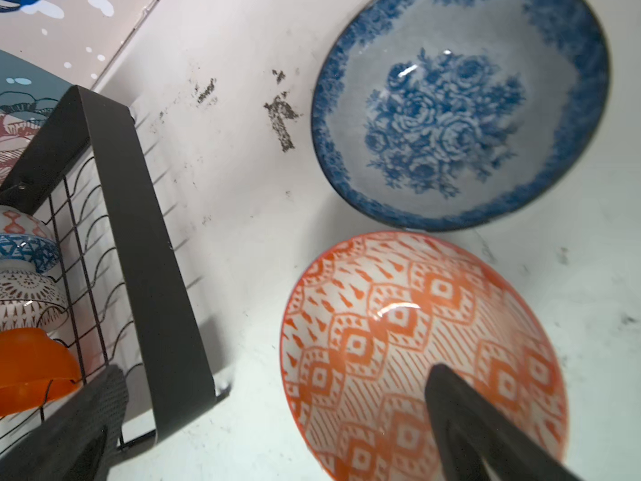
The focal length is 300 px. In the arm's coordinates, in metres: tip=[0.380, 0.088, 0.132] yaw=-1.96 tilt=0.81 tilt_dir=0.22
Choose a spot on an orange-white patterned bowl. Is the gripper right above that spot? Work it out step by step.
Orange-white patterned bowl: pixel (397, 305)
Spot straight below the gripper: (362, 323)
Gap right in the picture ≈ 0.020 m
Gap up in the picture ≈ 0.010 m
Picture right, in the arm's axes = (cos(yaw), sin(yaw)) = (cos(-1.96), sin(-1.96)) = (-0.379, -0.925)
Picture up, in the arm's axes = (-sin(yaw), cos(yaw)) = (0.925, -0.379)
Move = gap right * picture right + gap up * picture up = 0.020 * (-0.379, -0.925) + 0.010 * (0.925, -0.379) = (0.002, -0.022) m
New position = tip + move = (0.380, 0.088) + (0.002, -0.022) = (0.382, 0.066) m
Length of the move = sqrt(0.002^2 + (-0.022)^2) = 0.022 m
Lined up (within 0.02 m)? 0.022 >= 0.02, so no
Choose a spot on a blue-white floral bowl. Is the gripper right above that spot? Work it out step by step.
Blue-white floral bowl: pixel (464, 81)
Spot straight below the gripper: (362, 323)
Gap right in the picture ≈ 0.063 m
Gap up in the picture ≈ 0.128 m
Picture right, in the arm's axes = (cos(yaw), sin(yaw)) = (cos(-1.96), sin(-1.96)) = (-0.379, -0.925)
Picture up, in the arm's axes = (-sin(yaw), cos(yaw)) = (0.925, -0.379)
Move = gap right * picture right + gap up * picture up = 0.063 * (-0.379, -0.925) + 0.128 * (0.925, -0.379) = (0.095, -0.107) m
New position = tip + move = (0.380, 0.088) + (0.095, -0.107) = (0.475, -0.019) m
Length of the move = sqrt(0.095^2 + (-0.107)^2) = 0.143 m
Lined up (within 0.02 m)? 0.143 >= 0.02, so no
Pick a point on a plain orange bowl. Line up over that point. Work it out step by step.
Plain orange bowl: pixel (21, 371)
Spot straight below the gripper: (362, 323)
Gap right in the picture ≈ -0.281 m
Gap up in the picture ≈ -0.053 m
Picture right, in the arm's axes = (cos(yaw), sin(yaw)) = (cos(-1.96), sin(-1.96)) = (-0.379, -0.925)
Picture up, in the arm's axes = (-sin(yaw), cos(yaw)) = (0.925, -0.379)
Move = gap right * picture right + gap up * picture up = -0.281 * (-0.379, -0.925) + (-0.053) * (0.925, -0.379) = (0.057, 0.280) m
New position = tip + move = (0.380, 0.088) + (0.057, 0.280) = (0.437, 0.368) m
Length of the move = sqrt(0.057^2 + 0.280^2) = 0.286 m
Lined up already (within 0.02 m)? 0.286 >= 0.02, so no
